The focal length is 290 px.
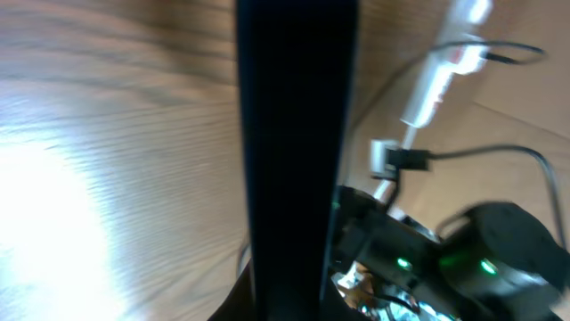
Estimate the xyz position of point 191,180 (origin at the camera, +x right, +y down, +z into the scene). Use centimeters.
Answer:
(-7.6, 1.6, 23.3)

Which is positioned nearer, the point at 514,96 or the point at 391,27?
the point at 391,27

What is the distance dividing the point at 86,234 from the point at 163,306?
0.461 ft

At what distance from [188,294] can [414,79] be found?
42.3 centimetres

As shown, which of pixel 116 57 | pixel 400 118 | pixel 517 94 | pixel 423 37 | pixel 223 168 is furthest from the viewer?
pixel 517 94

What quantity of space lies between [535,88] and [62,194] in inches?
36.01

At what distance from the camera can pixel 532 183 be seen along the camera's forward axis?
28.27 inches

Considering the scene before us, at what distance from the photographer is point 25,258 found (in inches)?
6.80

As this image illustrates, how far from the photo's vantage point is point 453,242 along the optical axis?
9.01 inches

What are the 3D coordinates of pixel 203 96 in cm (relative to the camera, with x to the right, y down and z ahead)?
(-5.8, -4.5, 20.1)

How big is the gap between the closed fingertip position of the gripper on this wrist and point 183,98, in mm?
139

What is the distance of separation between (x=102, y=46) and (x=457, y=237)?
0.882ft

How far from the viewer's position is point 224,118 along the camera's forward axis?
0.224 m

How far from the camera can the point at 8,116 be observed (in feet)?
0.440

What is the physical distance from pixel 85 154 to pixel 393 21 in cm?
31.6

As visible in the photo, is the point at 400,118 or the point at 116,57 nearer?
the point at 116,57

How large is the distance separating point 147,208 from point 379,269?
0.208m

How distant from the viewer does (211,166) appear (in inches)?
9.46

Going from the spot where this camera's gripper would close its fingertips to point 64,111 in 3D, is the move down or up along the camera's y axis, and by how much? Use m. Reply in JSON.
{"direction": "up", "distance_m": 0.059}

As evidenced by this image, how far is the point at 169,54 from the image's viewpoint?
0.170 meters

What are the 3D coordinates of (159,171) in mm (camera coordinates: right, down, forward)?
(-91, 8, 208)

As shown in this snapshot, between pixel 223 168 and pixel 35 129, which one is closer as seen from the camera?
pixel 35 129

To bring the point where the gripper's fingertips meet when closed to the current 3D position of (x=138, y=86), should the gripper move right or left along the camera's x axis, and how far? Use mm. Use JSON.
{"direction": "left", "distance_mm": 86}

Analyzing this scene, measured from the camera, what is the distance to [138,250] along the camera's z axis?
0.759 feet

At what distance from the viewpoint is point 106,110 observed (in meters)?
0.162

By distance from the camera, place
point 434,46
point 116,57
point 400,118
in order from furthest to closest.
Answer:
point 400,118 > point 434,46 > point 116,57

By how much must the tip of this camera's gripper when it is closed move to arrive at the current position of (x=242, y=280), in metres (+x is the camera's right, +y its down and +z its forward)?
(-0.010, -0.004, -0.024)
